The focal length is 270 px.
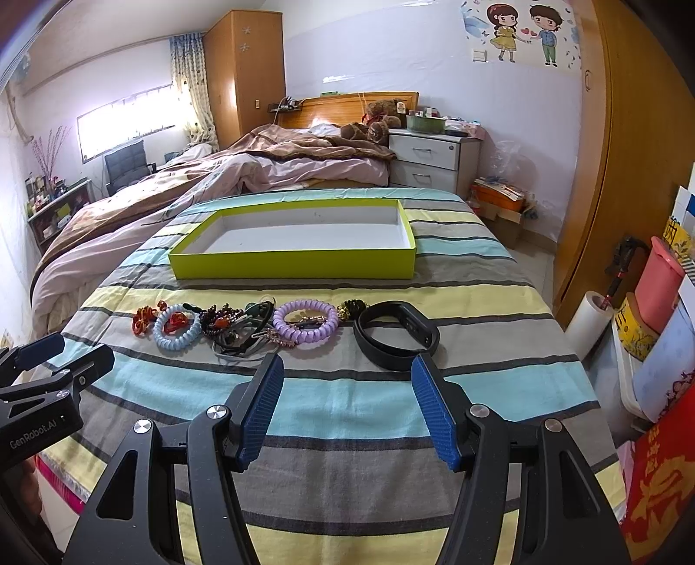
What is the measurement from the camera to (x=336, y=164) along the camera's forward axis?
109.8cm

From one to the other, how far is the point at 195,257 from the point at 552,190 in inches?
68.09

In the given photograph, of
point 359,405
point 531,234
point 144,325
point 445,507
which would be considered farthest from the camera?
point 531,234

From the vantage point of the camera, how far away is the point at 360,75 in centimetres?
157.8

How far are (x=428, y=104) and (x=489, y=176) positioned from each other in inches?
25.21

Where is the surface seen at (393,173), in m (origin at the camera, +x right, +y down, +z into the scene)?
(0.262, -0.640, 1.335)

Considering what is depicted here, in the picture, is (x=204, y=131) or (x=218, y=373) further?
(x=204, y=131)

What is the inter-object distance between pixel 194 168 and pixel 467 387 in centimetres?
185.7

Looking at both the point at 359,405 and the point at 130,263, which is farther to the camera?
the point at 130,263

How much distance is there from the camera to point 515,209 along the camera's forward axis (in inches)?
47.09

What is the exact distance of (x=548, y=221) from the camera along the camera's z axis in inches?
48.76

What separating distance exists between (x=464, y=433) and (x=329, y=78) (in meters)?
2.527

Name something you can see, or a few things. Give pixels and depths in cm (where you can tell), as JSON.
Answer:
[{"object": "white nightstand", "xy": [428, 163], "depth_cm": 118.0}, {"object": "light blue coil band", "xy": [176, 333]}, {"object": "pink bin", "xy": [660, 283]}, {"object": "purple coil band", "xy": [306, 322]}, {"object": "black wristband", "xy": [395, 335], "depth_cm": 20.5}, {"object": "empty lime-green tray", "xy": [296, 263], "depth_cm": 25.6}]

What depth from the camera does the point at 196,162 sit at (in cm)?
173.7

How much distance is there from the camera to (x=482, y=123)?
4.028 ft

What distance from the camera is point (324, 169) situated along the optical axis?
3.507ft

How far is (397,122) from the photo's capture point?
1281 millimetres

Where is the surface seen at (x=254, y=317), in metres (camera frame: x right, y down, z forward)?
(-0.075, 0.021, 0.213)
